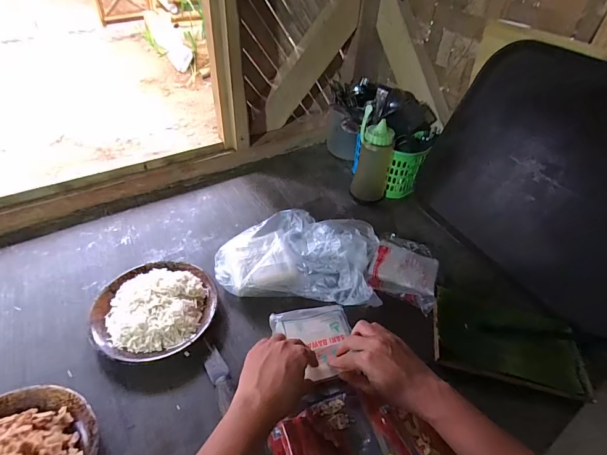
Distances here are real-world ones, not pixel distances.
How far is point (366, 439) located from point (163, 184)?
0.669 m

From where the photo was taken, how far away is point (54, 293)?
23.24 inches

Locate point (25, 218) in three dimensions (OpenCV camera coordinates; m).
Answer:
(-0.541, -0.017, 0.688)

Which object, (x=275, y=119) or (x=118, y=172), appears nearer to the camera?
(x=118, y=172)

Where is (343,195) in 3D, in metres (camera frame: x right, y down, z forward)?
(0.096, -0.075, 0.839)

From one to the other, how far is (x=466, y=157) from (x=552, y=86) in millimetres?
187

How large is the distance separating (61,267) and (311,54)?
0.729m

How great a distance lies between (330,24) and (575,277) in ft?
2.484

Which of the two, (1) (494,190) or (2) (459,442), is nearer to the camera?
(2) (459,442)

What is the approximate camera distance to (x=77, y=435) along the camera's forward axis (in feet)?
1.402

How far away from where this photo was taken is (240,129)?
83.7 cm

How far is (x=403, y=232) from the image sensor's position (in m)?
0.770

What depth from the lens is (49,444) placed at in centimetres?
40.6

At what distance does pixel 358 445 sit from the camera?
0.444 metres

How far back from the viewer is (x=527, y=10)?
0.670 m

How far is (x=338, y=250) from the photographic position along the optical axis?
1.957 feet

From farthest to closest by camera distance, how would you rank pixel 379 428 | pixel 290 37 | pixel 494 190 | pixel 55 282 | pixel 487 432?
pixel 290 37 > pixel 494 190 > pixel 55 282 > pixel 379 428 > pixel 487 432

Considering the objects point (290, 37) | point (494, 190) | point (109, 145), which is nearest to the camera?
point (494, 190)

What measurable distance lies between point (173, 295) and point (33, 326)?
21.6cm

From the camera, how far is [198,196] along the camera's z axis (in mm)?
809

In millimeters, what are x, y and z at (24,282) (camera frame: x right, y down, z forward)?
(-478, 93, 606)

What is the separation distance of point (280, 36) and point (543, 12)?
54.7 cm

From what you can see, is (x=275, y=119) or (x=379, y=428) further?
(x=275, y=119)
